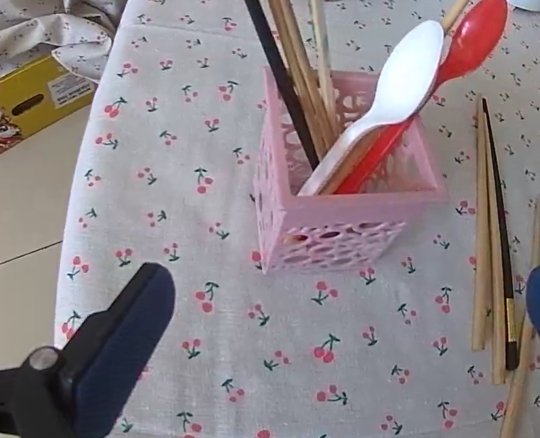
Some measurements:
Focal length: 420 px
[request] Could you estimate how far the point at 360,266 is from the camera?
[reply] Around 26.5 cm.
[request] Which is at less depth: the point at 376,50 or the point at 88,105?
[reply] That's the point at 376,50.
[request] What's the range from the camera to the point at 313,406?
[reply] I'd say 22.3 cm.
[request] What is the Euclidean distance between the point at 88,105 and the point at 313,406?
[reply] The distance is about 61.1 cm.
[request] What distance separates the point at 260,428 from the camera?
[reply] Somewhere near 21.4 cm.
